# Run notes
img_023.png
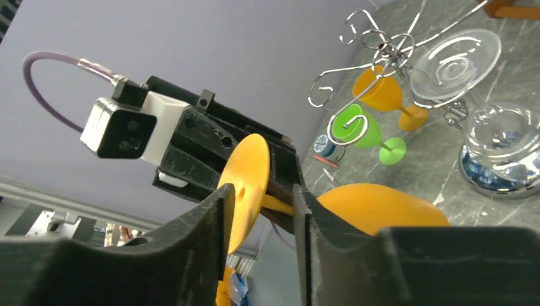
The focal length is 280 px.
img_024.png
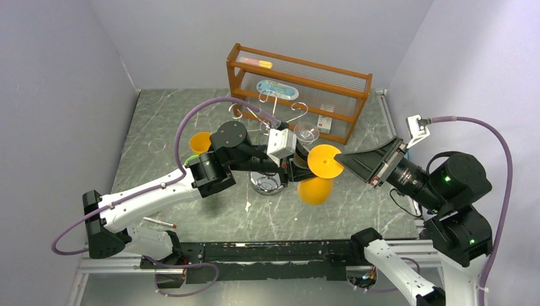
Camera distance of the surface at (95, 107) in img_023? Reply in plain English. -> The camera is separated from the surface at (95, 107) in img_023 by 20.4 centimetres.
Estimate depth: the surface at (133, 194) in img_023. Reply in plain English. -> From the lens, the surface at (133, 194) in img_023 is about 80.2 centimetres away.
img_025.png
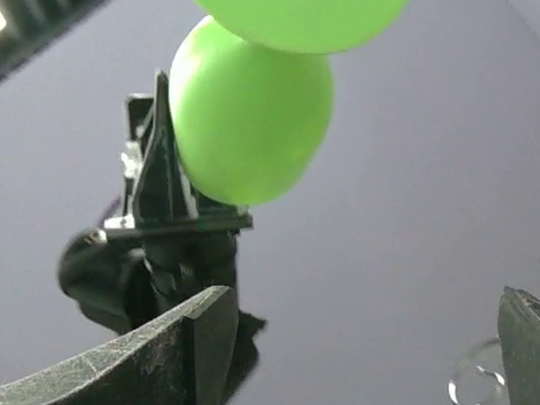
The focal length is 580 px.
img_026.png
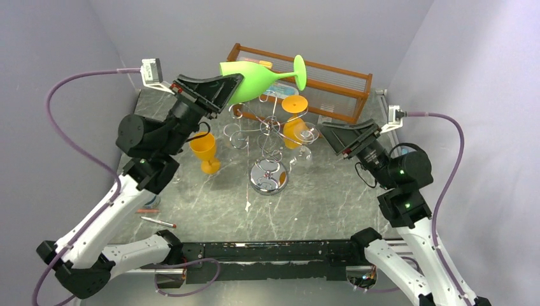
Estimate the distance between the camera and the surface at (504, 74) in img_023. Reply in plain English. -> The surface at (504, 74) in img_023 sits 52.6 centimetres from the camera.
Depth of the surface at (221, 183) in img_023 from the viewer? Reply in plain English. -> Looking through the camera, the surface at (221, 183) in img_023 is about 19.5 centimetres away.
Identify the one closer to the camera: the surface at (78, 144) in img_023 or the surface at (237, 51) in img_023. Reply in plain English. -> Weighing the surface at (78, 144) in img_023 against the surface at (237, 51) in img_023 for camera distance, the nearer is the surface at (78, 144) in img_023.
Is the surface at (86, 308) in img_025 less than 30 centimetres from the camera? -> nope
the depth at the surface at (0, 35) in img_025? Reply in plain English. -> Looking through the camera, the surface at (0, 35) in img_025 is about 321.2 centimetres away.
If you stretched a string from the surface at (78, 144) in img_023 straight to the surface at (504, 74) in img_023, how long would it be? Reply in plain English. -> The segment joining the surface at (78, 144) in img_023 and the surface at (504, 74) in img_023 has a length of 99.4 centimetres.
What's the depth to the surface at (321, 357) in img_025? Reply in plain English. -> The estimated depth of the surface at (321, 357) in img_025 from the camera is 85.3 centimetres.
